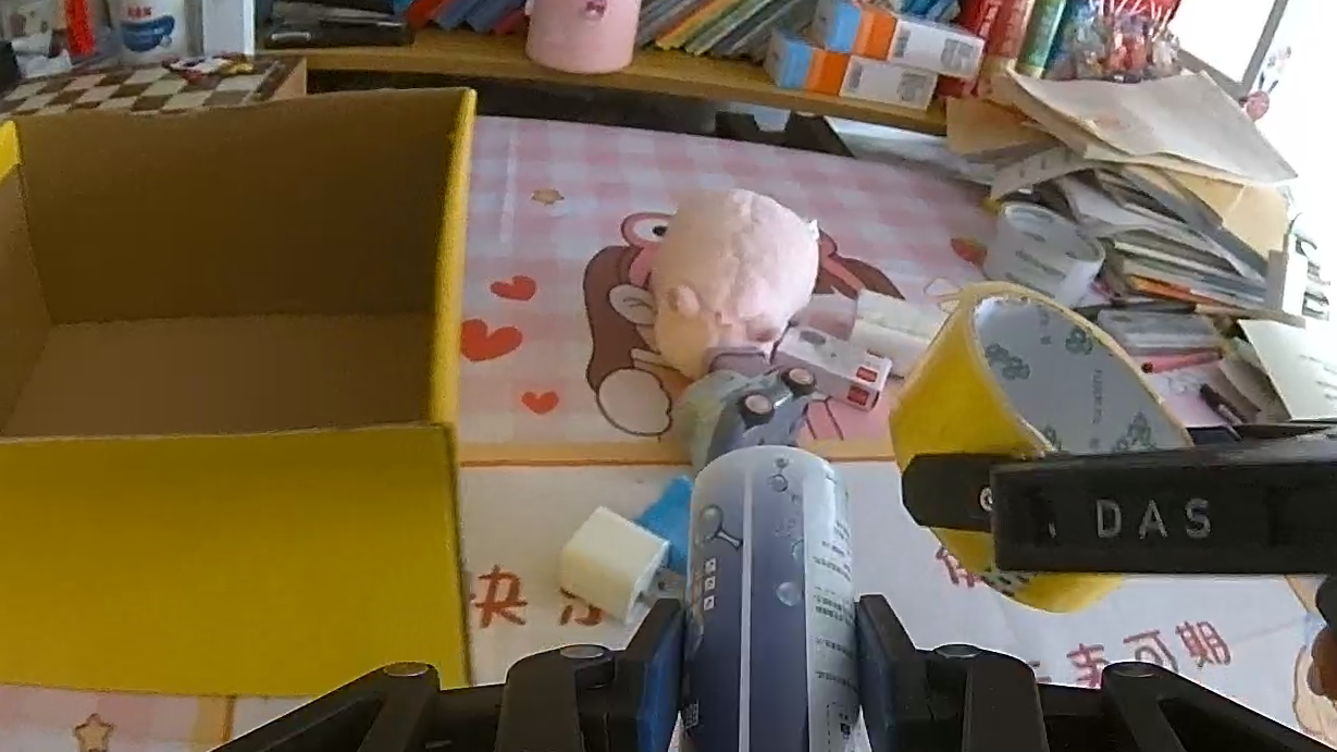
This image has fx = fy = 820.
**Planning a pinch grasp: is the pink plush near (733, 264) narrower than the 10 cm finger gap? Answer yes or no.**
yes

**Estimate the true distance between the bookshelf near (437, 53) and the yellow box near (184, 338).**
339 mm

